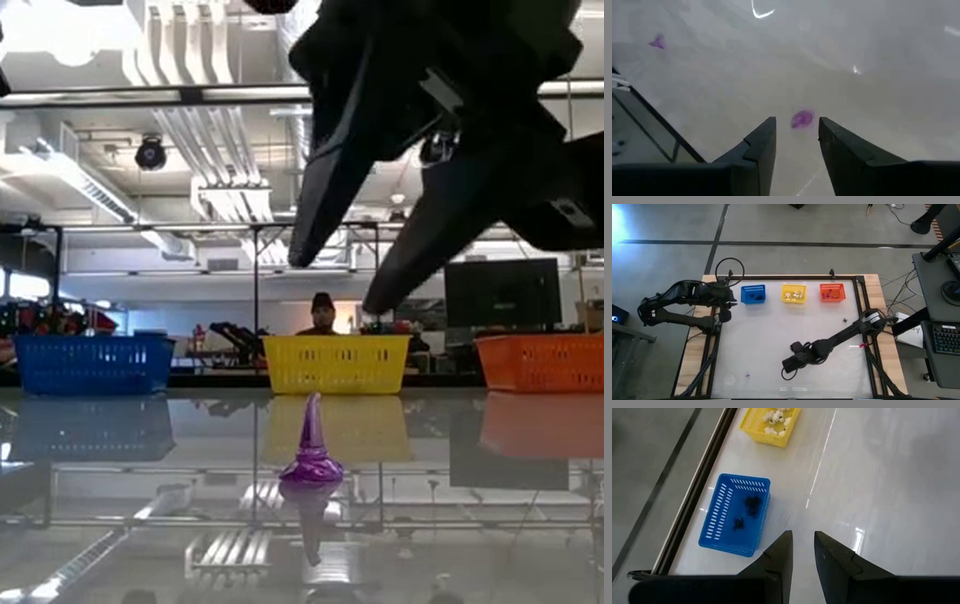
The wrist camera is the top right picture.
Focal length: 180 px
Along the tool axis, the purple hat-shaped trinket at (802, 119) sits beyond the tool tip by 5.5 centimetres.
